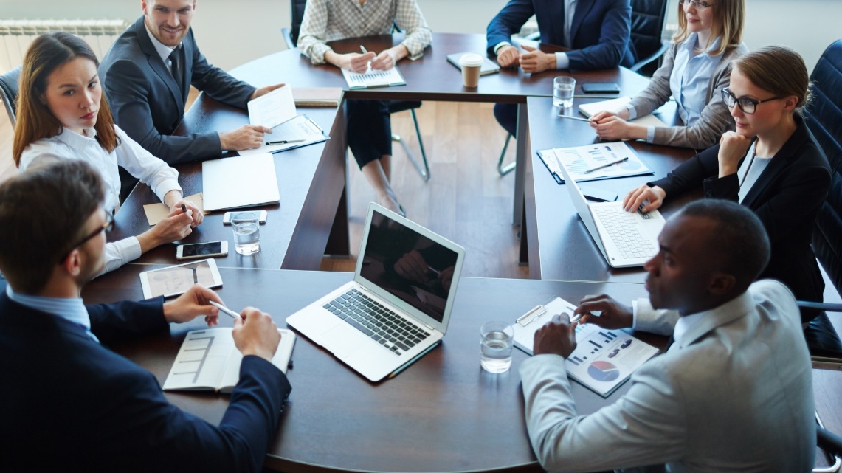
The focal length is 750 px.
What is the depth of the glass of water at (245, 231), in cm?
199.2
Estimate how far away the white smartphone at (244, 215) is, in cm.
215.2
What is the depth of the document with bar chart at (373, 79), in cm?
313.7
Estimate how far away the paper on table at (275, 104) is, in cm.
284.0
